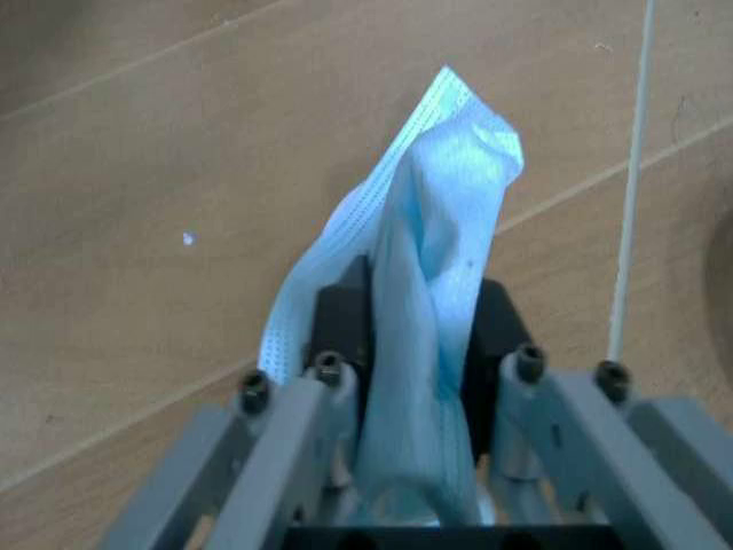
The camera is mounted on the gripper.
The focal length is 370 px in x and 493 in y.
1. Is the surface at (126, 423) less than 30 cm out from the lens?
Yes.
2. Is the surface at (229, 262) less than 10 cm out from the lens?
No.
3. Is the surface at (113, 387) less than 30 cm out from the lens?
Yes.
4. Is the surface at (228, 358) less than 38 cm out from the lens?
Yes.
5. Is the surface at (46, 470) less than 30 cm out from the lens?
Yes.
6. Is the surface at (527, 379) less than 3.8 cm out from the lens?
No.
